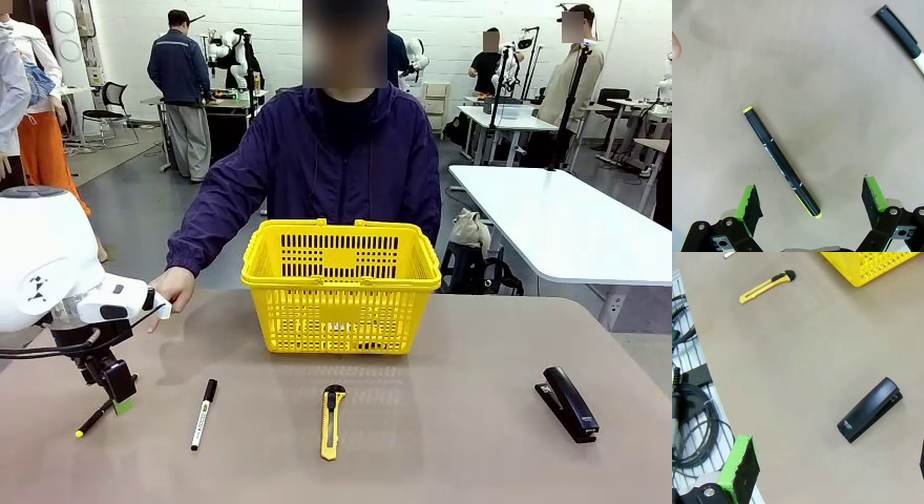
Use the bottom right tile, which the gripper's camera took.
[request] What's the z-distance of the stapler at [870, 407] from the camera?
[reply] About 18.1 in.
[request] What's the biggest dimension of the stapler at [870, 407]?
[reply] Estimated 4.5 in.
